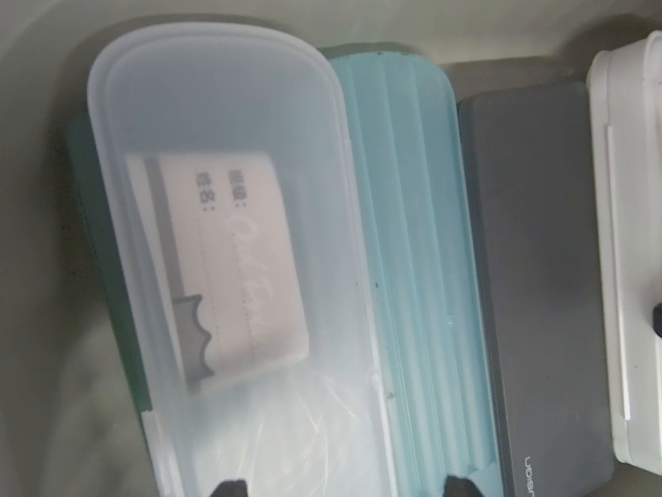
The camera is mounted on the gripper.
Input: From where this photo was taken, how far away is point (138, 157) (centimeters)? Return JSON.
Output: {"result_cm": 11.5}
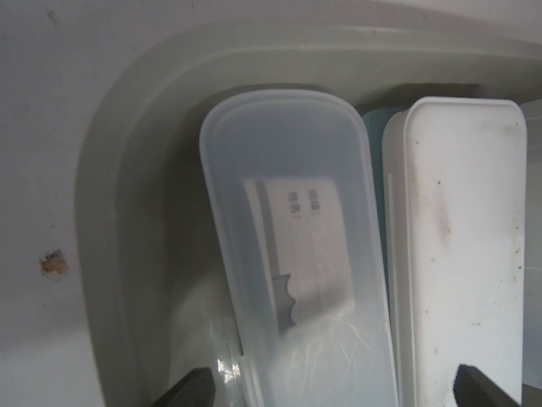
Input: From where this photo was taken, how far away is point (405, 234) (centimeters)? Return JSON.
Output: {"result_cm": 12.5}
